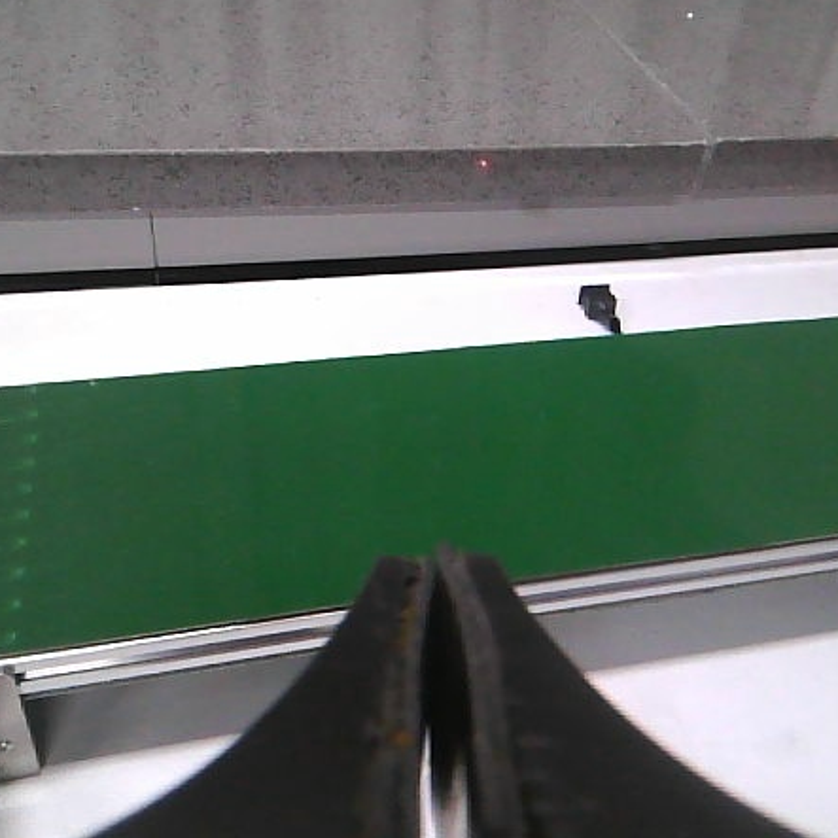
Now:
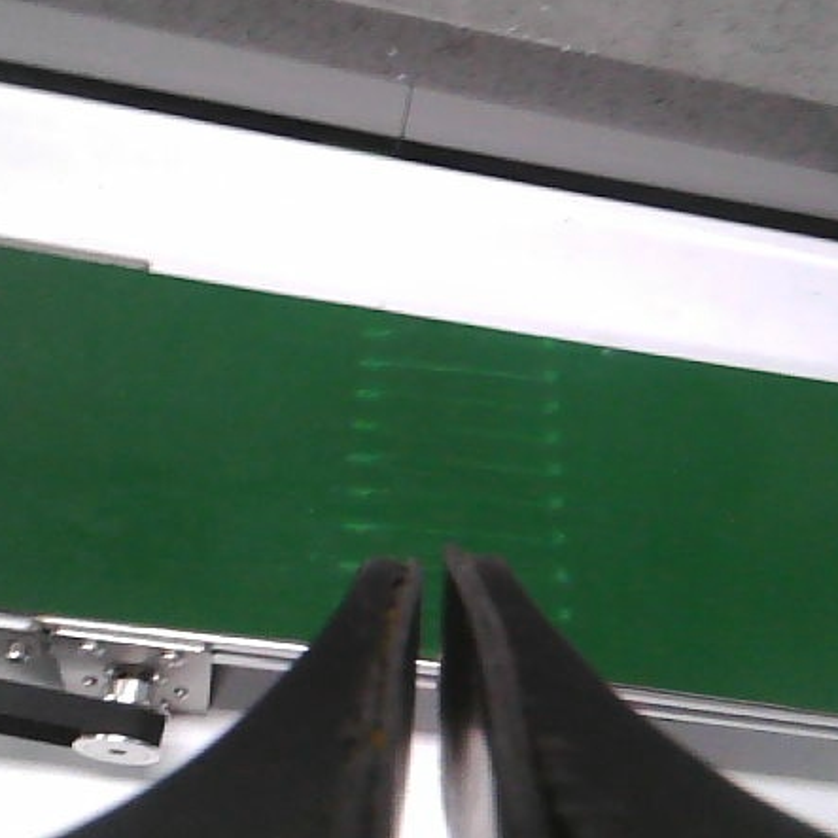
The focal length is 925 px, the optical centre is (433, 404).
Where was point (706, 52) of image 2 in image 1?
[385, 133]
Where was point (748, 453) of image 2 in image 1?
[478, 410]
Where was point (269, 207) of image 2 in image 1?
[41, 344]
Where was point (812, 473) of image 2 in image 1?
[534, 412]
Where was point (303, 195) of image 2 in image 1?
[72, 329]
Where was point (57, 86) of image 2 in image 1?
out of view
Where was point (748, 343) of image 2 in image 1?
hidden
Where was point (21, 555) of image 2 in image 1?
out of view
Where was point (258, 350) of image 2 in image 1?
[26, 431]
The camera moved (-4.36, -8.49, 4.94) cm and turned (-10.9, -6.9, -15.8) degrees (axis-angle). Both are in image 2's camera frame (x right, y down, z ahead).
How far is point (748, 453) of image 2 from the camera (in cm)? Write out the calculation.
Same point in image 1: (478, 410)
Lens distortion: small
With the camera's turn undone = (478, 410) rotated by (10.9, 6.9, 15.8) degrees = (613, 261)
Parallax in y = 261 - 453 = -192 px
Pixels from centre = 261 - 404 = -143 px
Depth = (focal length × move down - pixels from centre × move ahead) / parallax = (925 × (-8.49) - (-143) × 4.94) / (-192) = (-7853.25 - (-706.42)) / (-192) = -7146.83 / (-192) = 37.2 cm
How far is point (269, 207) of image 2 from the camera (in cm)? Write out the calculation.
Same point in image 1: (41, 344)
Lens distortion: small
With the camera's turn undone = (41, 344) rotated by (10.9, 6.9, 15.8) degrees = (207, 80)
Parallax in y = 80 - 207 = -127 px
Pixels from centre = 80 - 404 = -324 px
Depth = (focal length × move down - pixels from centre × move ahead) / parallax = (925 × (-8.49) - (-324) × 4.94) / (-127) = (-7853.25 - (-1600.56)) / (-127) = -6252.69 / (-127) = 49.2 cm
